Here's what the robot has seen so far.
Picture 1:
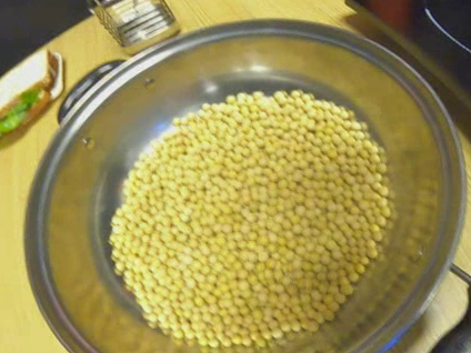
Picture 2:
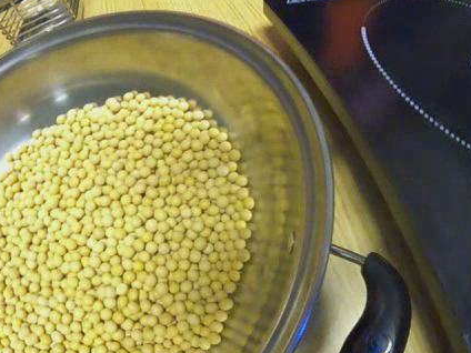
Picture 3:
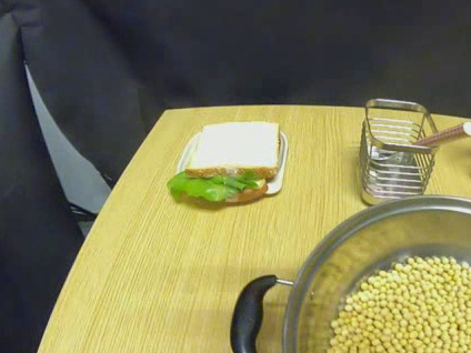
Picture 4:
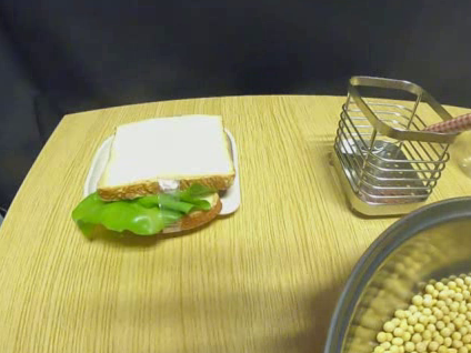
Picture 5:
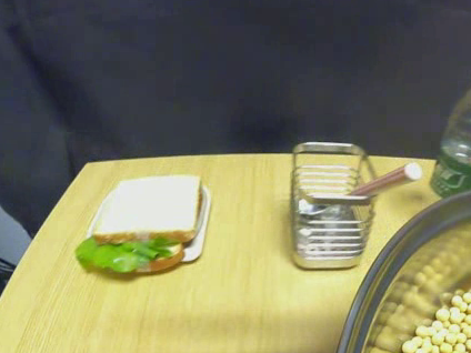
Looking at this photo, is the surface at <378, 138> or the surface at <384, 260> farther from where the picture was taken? surface at <378, 138>
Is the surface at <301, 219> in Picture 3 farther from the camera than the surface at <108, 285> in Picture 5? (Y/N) Y
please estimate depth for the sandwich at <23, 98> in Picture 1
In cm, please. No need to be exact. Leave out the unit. 39
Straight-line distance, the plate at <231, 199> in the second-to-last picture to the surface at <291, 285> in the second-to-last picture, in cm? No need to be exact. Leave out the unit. 10
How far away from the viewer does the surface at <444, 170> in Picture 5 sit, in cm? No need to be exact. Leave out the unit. 29
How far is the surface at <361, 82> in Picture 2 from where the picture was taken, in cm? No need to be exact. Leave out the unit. 18
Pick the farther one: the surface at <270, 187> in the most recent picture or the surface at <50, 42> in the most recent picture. surface at <50, 42> in the most recent picture
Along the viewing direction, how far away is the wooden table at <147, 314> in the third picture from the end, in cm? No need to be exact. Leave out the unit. 31
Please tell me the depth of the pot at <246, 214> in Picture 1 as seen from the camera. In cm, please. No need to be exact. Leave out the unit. 22
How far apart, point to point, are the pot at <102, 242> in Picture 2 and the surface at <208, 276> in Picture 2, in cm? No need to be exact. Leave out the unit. 6
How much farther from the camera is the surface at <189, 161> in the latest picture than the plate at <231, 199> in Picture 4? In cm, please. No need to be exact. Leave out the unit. 20
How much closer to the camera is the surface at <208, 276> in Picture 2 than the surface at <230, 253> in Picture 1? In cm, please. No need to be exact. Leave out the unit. 5
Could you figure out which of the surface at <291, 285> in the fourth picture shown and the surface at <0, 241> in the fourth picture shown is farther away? surface at <0, 241> in the fourth picture shown
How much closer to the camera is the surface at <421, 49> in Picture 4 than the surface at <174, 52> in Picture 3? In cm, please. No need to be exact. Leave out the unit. 17
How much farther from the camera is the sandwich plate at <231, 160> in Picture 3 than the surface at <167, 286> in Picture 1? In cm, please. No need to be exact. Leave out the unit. 19
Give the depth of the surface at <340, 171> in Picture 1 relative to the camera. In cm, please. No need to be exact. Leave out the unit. 22
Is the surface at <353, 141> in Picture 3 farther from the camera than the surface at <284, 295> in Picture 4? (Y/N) Y
